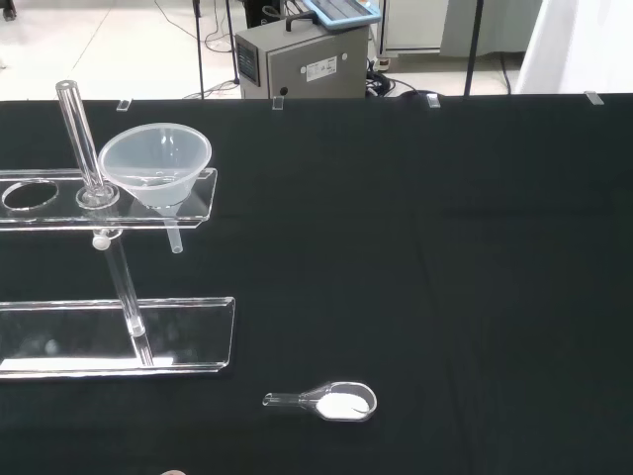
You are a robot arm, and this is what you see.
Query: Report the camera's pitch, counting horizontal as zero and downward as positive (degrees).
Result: 40
